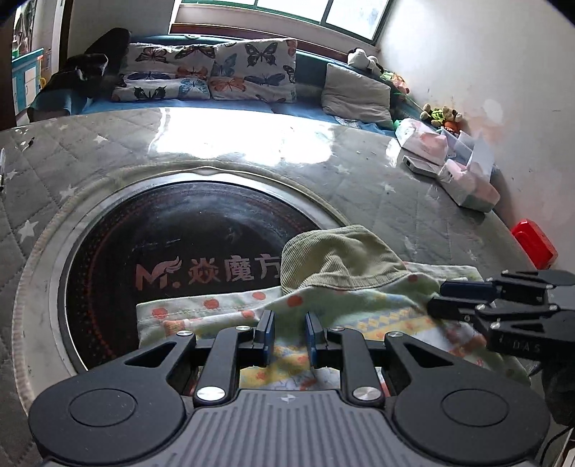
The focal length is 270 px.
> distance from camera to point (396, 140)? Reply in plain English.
0.562 m or so.
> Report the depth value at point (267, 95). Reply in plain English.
About 1.473 m.
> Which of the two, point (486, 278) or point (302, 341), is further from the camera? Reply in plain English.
Point (486, 278) is the more distant one.
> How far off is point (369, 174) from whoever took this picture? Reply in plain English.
It's 0.371 m away.
